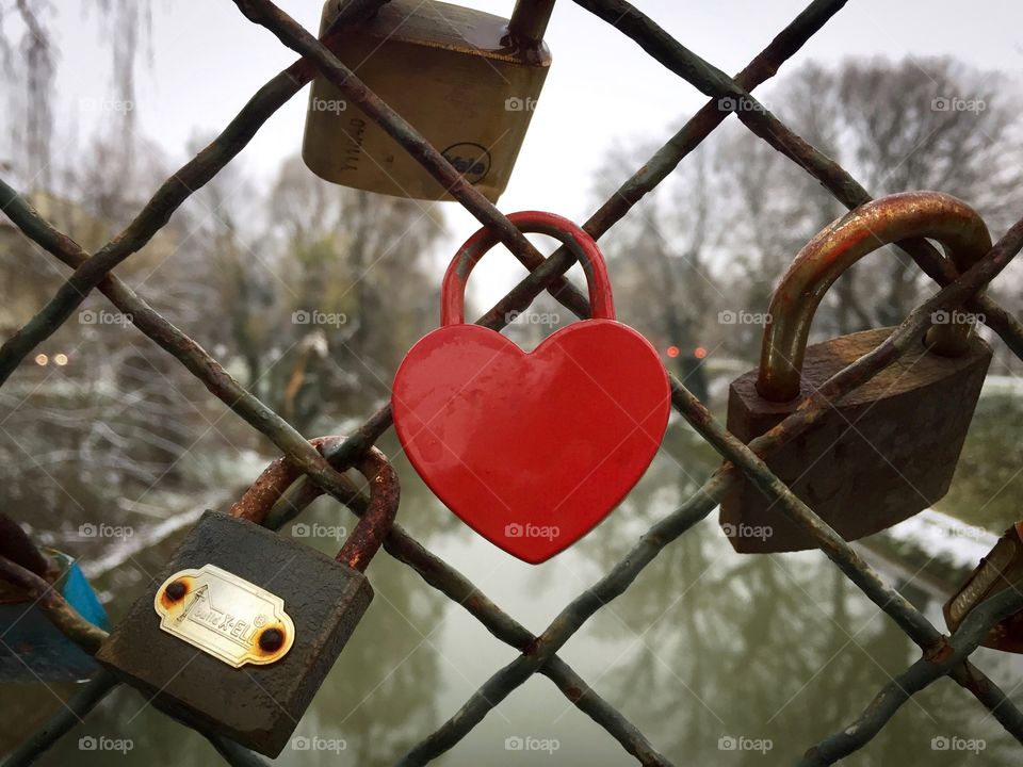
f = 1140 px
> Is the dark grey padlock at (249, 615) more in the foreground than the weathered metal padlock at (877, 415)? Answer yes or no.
yes
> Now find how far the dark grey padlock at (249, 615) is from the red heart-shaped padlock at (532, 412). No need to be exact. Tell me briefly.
About 6 centimeters apart.
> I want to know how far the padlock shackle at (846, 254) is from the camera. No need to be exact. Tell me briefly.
Roughly 22 centimeters.
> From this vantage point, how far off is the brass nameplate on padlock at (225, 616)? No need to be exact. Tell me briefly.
Estimated at 20 centimeters.
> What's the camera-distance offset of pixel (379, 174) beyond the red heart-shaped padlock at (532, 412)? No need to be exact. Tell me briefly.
It's 6 centimeters farther away.
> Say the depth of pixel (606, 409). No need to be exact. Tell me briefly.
Estimated at 20 centimeters.
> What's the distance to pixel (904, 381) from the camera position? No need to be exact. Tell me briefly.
About 24 centimeters from the camera.
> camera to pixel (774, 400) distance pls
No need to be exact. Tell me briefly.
The camera is 24 centimeters from pixel (774, 400).
